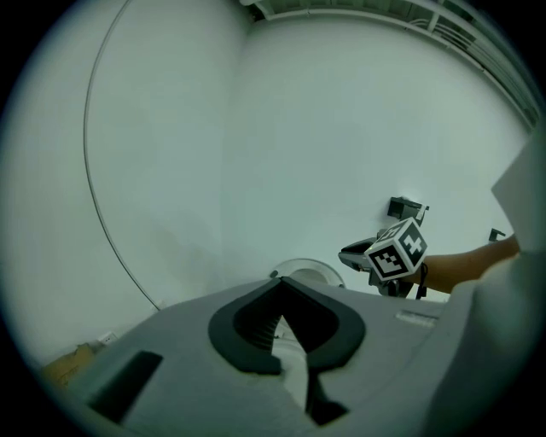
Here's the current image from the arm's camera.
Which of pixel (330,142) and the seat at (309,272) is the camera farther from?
Pixel (330,142)
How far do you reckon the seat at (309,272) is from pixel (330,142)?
~602 mm
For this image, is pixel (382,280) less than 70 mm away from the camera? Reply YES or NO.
NO
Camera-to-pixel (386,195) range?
~517 mm
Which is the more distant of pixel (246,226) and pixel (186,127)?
Pixel (246,226)
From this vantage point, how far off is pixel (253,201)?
~773 mm
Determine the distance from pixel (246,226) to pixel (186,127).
~667 mm
